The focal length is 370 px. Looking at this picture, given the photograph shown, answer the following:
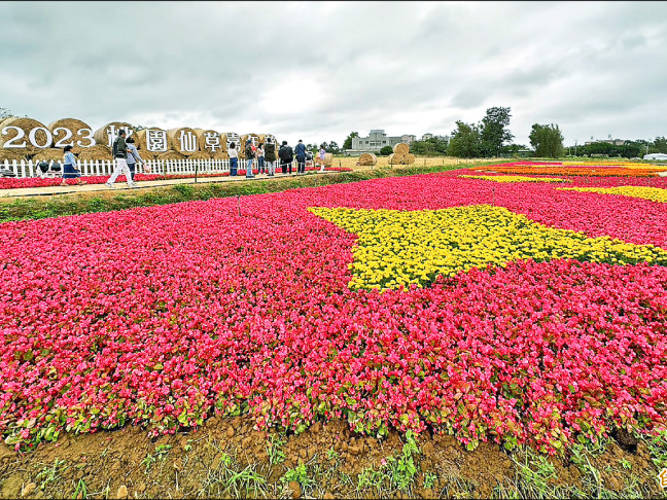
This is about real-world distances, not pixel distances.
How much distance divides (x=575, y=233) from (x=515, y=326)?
4.72m

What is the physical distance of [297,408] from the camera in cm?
295

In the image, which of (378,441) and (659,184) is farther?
(659,184)

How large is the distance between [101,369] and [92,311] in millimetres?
1246

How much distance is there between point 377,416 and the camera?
2.82 meters

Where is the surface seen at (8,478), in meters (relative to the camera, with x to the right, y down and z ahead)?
(-2.15, 1.52, 2.47)

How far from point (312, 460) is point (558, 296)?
3.59 m

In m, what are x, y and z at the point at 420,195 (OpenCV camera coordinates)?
(3.04, -1.89, 12.79)

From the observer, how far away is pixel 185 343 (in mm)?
3666

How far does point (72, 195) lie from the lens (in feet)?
31.7

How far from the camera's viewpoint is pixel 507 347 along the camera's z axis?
349cm

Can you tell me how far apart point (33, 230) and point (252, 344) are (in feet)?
19.1

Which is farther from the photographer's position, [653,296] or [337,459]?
[653,296]

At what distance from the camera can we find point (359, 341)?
3.63 meters

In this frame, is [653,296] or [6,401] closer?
[6,401]

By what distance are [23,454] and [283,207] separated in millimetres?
7870

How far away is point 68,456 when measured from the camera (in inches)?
104

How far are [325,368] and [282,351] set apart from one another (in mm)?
499

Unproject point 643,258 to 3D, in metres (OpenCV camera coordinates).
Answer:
(4.93, 0.14, 5.77)

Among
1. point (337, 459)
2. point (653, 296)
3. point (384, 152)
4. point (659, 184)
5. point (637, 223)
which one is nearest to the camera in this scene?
point (337, 459)

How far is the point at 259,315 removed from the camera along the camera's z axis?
4.20m

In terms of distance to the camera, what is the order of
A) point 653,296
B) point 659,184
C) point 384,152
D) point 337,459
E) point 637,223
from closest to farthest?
point 337,459 < point 653,296 < point 637,223 < point 659,184 < point 384,152

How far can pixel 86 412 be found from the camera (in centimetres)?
293
